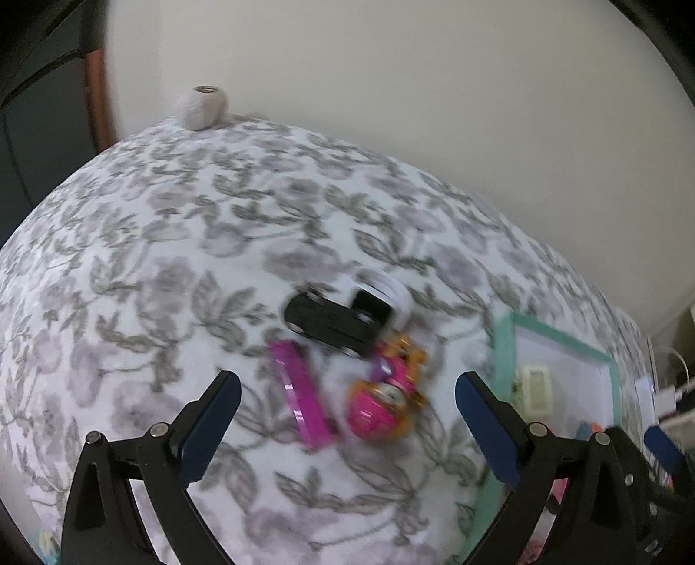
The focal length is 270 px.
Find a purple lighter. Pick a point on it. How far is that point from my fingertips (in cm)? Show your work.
Where the fingertips would meet: pixel (346, 368), depth ≈ 13.1 cm
Purple lighter: pixel (302, 399), depth ≈ 17.2 cm
Ahead = object depth - fingertip depth = 17.2 - 13.1 = 4.1 cm
Right of the fingertips ≈ -3.0 cm
Down from the fingertips ≈ 3.4 cm
Total distance = √(ahead² + right² + down²) = √(4.1² + (-3.0)² + 3.4²) = 6.1 cm
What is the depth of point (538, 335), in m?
0.240
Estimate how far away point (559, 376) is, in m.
0.226
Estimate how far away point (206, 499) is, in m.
0.124
